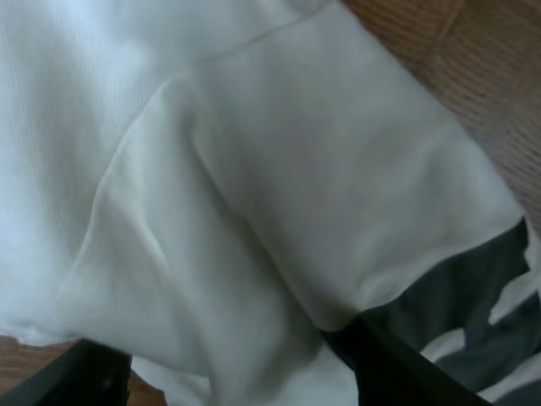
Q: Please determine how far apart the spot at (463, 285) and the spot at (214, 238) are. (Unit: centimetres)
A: 8.8
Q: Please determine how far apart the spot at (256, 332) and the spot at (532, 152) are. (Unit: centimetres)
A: 11.3
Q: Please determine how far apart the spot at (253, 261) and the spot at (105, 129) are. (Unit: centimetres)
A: 4.9
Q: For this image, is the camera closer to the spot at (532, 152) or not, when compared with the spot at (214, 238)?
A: Nope
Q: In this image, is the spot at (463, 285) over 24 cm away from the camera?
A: Nope
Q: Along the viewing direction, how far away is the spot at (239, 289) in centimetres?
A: 9.3
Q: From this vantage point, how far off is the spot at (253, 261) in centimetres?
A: 9.6
